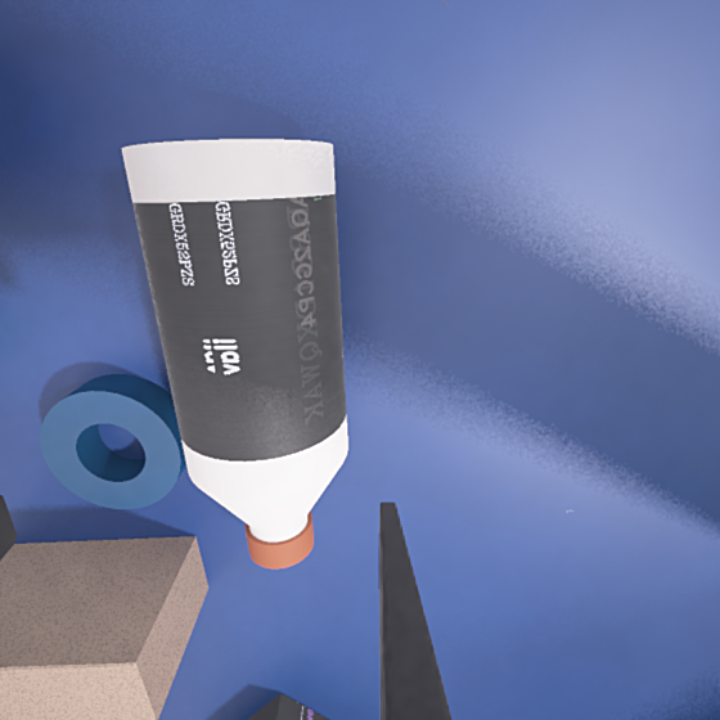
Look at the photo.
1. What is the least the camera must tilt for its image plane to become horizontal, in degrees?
22°
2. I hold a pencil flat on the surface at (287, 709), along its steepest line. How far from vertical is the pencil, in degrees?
0°
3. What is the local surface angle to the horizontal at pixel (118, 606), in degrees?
90°
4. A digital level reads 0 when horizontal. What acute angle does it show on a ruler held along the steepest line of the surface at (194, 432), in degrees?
34°
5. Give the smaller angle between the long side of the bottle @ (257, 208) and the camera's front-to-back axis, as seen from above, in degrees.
4°
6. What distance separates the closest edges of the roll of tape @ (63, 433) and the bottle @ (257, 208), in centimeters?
1.6 centimetres
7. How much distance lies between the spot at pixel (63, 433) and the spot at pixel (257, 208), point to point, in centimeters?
15.3 centimetres
